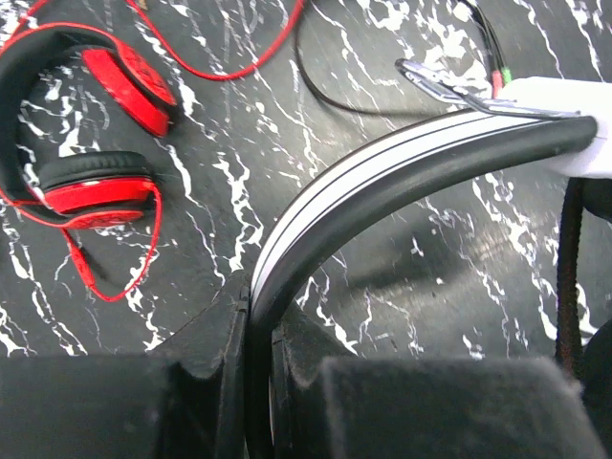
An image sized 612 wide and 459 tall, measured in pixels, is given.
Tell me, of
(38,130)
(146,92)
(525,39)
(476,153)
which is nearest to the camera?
(476,153)

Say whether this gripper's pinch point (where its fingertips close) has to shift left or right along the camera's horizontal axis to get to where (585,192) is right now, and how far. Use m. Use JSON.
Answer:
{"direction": "right", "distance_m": 0.099}

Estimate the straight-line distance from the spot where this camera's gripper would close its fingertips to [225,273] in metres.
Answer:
0.238

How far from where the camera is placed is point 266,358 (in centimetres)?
10.0

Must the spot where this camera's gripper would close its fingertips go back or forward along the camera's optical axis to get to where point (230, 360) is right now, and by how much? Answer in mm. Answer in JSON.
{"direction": "back", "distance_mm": 76}

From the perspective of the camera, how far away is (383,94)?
0.363m

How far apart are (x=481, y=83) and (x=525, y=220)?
0.393 ft

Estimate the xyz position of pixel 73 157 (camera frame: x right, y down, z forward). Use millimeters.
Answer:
(-175, -54, 295)

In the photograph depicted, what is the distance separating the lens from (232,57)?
367mm

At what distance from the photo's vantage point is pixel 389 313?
0.373 m

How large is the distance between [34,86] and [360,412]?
46.5 cm

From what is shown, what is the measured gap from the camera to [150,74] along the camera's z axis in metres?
0.316

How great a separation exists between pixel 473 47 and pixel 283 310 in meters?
0.341

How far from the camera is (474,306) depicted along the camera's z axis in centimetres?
36.9

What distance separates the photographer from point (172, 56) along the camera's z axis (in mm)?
370

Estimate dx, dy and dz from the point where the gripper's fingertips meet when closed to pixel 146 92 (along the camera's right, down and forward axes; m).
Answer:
(-0.105, -0.125, 0.159)

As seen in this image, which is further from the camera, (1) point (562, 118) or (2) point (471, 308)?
(2) point (471, 308)

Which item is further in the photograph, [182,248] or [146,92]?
[182,248]

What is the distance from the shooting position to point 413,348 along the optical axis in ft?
1.227

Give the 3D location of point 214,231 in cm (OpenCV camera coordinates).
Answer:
(-8.5, 0.2, 37.7)

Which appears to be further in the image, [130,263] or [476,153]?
[130,263]

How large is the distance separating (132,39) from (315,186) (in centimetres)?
35.4

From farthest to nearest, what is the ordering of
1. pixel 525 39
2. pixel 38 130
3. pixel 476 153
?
pixel 38 130, pixel 525 39, pixel 476 153

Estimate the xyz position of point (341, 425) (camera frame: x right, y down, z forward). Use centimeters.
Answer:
(0.3, 1.5, 3.1)

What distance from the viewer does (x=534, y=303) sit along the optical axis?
0.366 meters

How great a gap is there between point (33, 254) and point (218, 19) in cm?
29.0

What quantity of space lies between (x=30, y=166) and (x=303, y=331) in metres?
0.409
